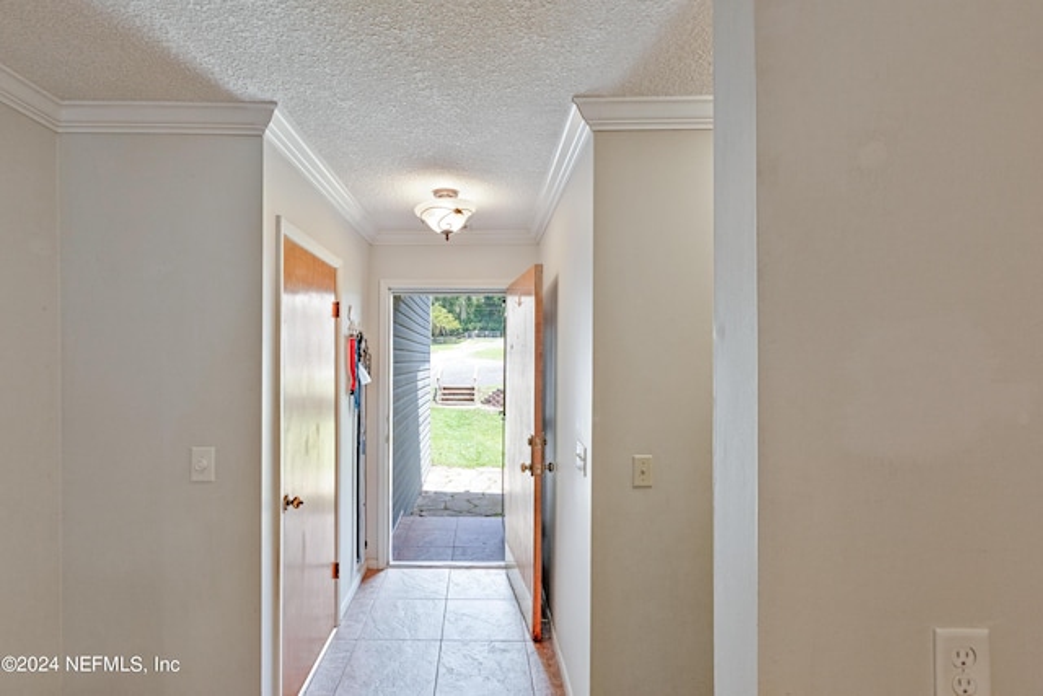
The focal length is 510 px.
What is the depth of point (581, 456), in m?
1.989
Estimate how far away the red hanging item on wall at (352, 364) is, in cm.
312.6
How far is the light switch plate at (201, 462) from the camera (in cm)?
185.6
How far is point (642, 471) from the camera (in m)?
1.786
